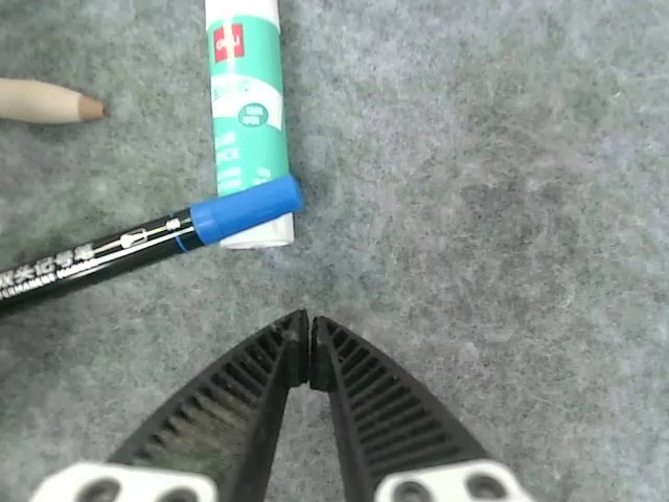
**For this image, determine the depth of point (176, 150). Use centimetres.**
13.6 cm

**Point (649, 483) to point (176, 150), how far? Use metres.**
0.172 m

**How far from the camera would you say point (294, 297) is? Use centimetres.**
13.5 cm

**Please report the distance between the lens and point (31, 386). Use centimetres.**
12.6 cm

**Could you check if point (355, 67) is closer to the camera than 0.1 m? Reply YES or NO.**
NO

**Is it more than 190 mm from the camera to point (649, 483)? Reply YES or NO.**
NO

